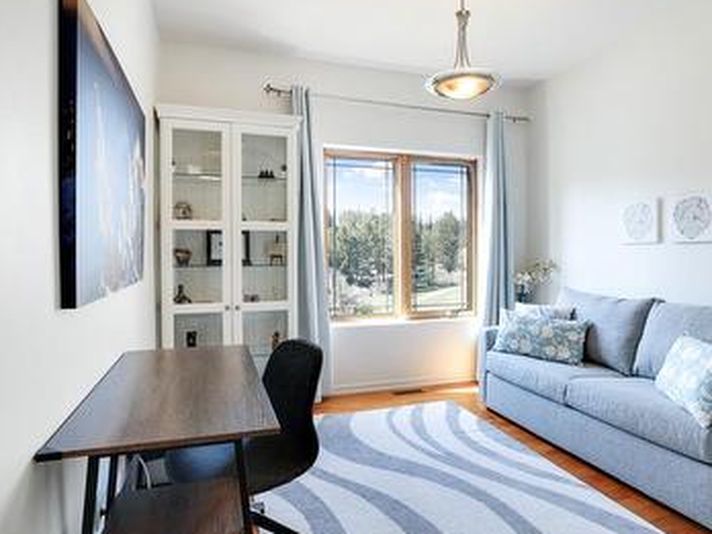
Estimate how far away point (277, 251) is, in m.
3.436
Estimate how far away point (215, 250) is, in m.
3.219
